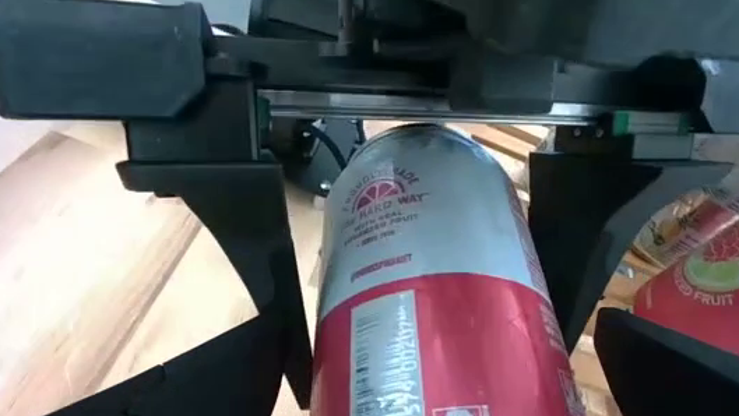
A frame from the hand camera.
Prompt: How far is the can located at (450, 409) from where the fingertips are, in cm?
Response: 3.2 centimetres

